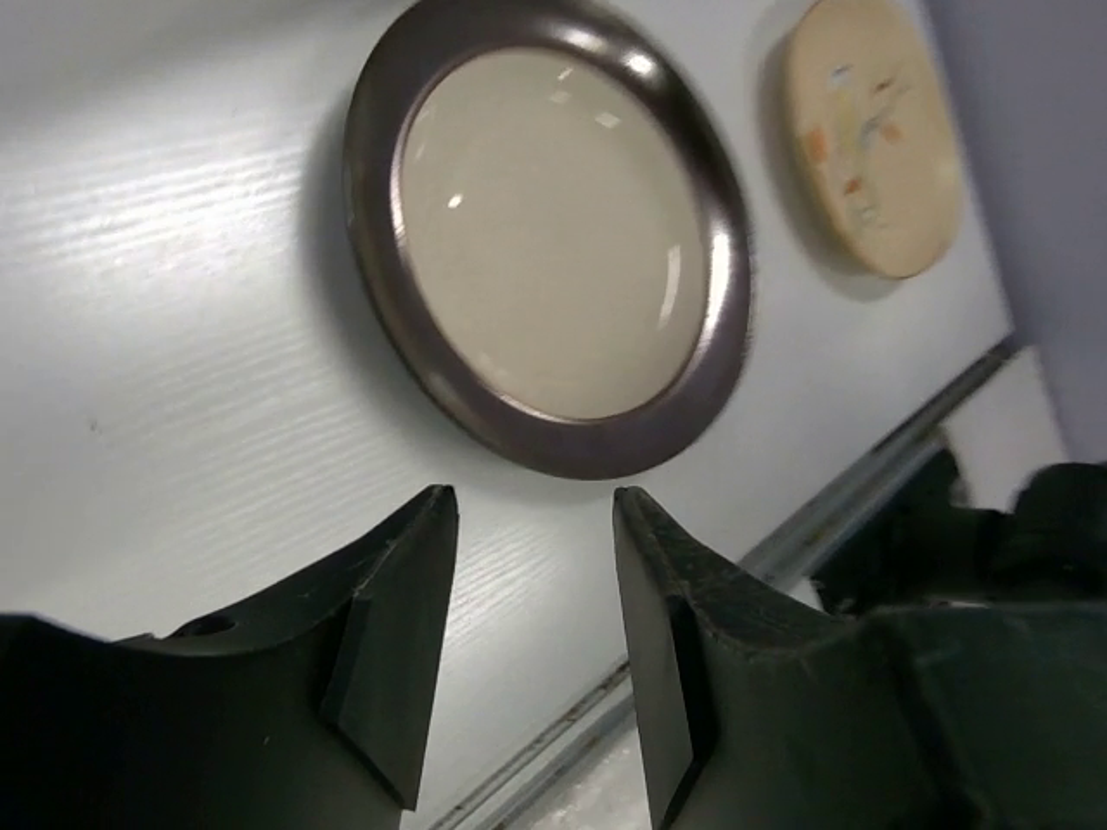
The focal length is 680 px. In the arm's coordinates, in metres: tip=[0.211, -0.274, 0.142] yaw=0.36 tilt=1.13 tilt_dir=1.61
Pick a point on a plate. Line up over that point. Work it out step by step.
Plate: pixel (547, 208)
Spot straight below the gripper: (349, 508)
Gap right in the image ≈ 0.084 m
Gap up in the image ≈ 0.138 m
Image right, in the arm's axes = (cos(yaw), sin(yaw)) = (cos(0.36), sin(0.36)) = (0.936, 0.352)
Image up, in the arm's axes = (-sin(yaw), cos(yaw)) = (-0.352, 0.936)
Move = gap right · image right + gap up · image up = 0.084 · (0.936, 0.352) + 0.138 · (-0.352, 0.936) = (0.030, 0.159) m
Goal = tip + move = (0.211, -0.274) + (0.030, 0.159) = (0.241, -0.115) m
Length of the move = √(0.030² + 0.159²) = 0.162 m
Lined up to begin with (within 0.02 m)? 0.162 ≥ 0.02, so no
